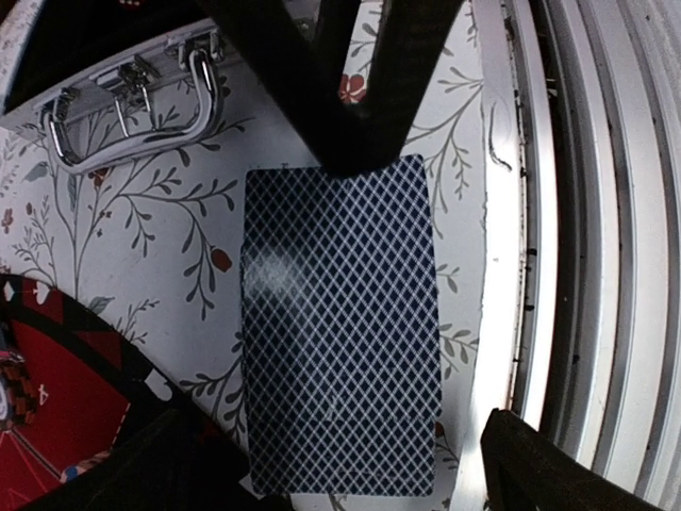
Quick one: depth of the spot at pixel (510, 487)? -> around 7.4 centimeters
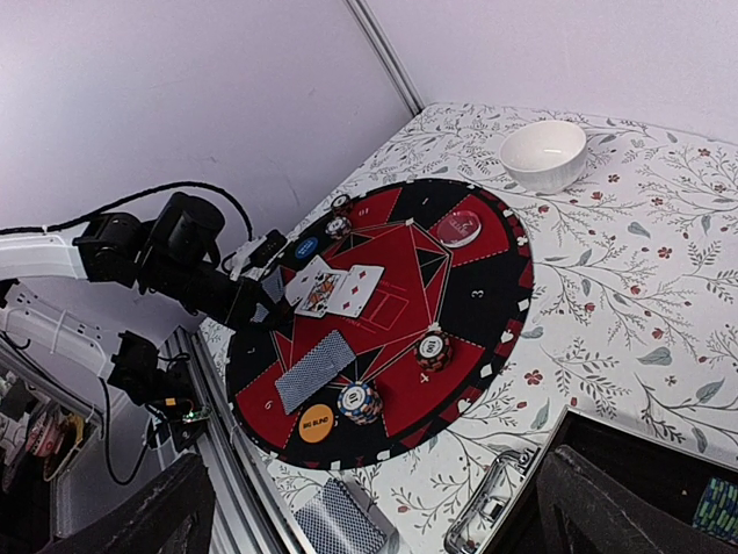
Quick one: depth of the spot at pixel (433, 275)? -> around 49.6 centimeters
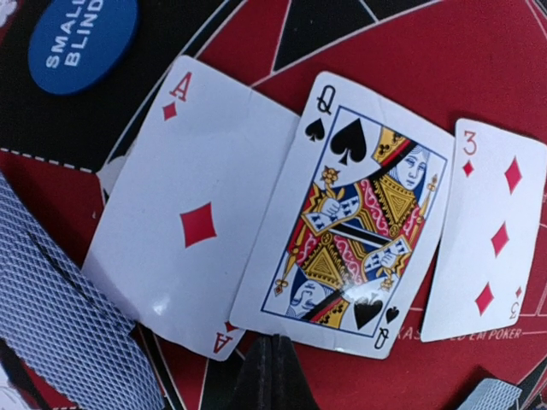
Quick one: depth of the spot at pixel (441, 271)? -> around 9.3 centimeters
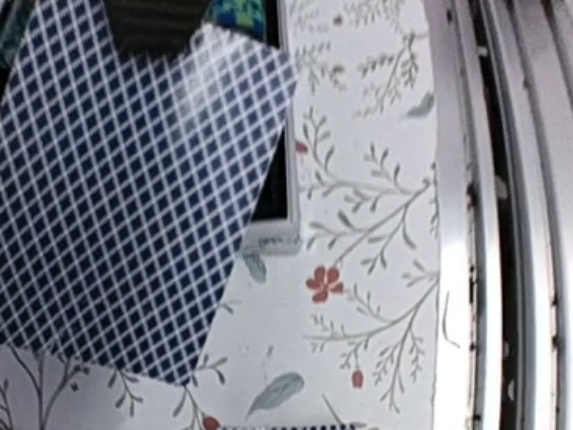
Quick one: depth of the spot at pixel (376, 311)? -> around 25.0 centimeters
